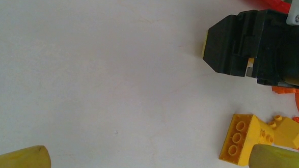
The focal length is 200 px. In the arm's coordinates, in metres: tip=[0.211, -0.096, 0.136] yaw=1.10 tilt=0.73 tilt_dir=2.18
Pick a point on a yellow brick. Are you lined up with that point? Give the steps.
Yellow brick: at (242, 140)
Spot straight below the gripper: (102, 134)
Offset right in the image ≈ 0.162 m
Offset up in the image ≈ -0.010 m
Image right, in the arm's axes = (cos(yaw), sin(yaw)) = (cos(1.10), sin(1.10)) = (0.454, 0.891)
Image up, in the arm's axes = (-sin(yaw), cos(yaw)) = (-0.891, 0.454)
Move = offset right × image right + offset up × image up = 0.162 × (0.454, 0.891) + (-0.010) × (-0.891, 0.454) = (0.082, 0.140) m
New position = tip + move = (0.211, -0.096) + (0.082, 0.140) = (0.293, 0.044) m
Length of the move = √(0.082² + 0.140²) = 0.162 m
Lined up (within 0.02 m)? 0.162 ≥ 0.02, so no
